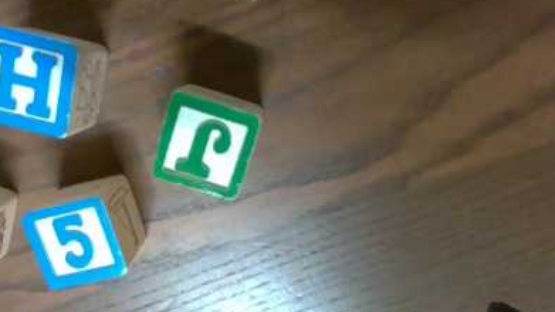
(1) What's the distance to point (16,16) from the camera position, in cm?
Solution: 16.9 cm
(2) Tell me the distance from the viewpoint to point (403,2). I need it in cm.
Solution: 17.3 cm
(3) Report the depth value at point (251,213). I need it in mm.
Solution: 189 mm
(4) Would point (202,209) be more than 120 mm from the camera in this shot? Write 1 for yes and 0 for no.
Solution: 1
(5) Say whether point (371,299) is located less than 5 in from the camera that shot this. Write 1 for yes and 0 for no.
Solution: 0
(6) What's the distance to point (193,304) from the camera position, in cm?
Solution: 19.7 cm
